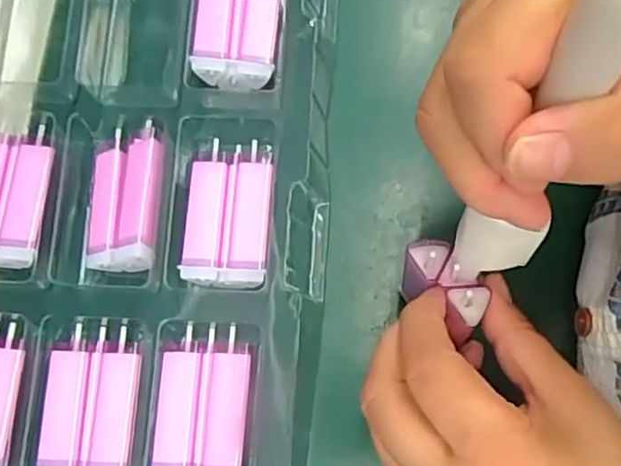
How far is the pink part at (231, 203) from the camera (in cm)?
30.1
